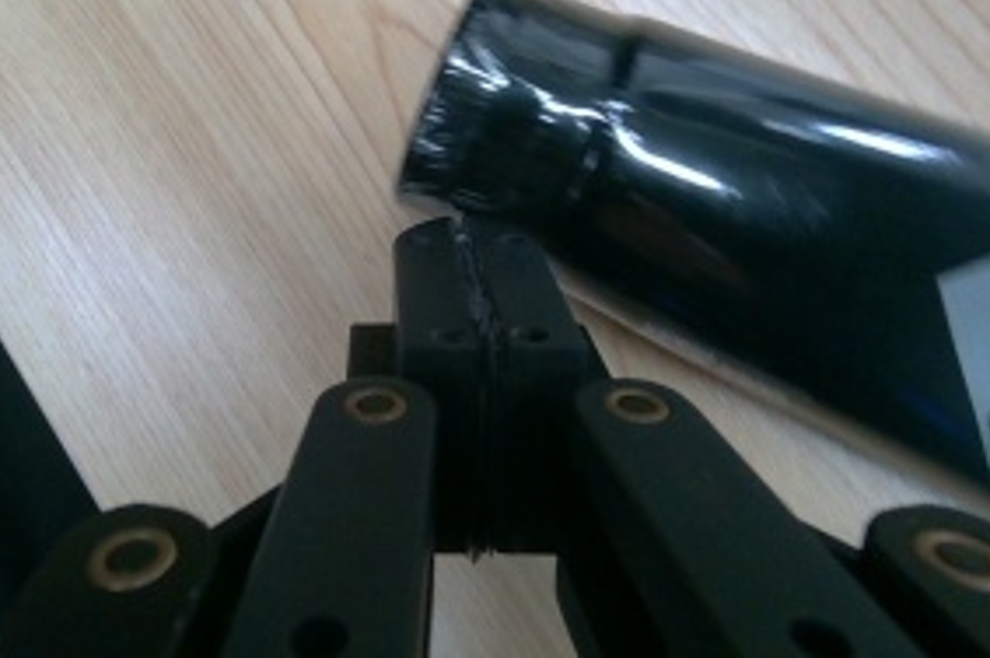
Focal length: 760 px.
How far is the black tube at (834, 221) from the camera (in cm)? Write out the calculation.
Physical span ≈ 4.1 cm
Edges: (761, 368), (893, 105)
Apparent span = √((893 − 761)² + (368 − 105)²) = 294 px
Distance = focal length × physical span ÷ apparent span = 760 × 4.1 ÷ 294 = 10.6 cm
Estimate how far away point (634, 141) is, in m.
0.108
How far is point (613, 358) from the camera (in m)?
0.127
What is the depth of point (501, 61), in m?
0.095
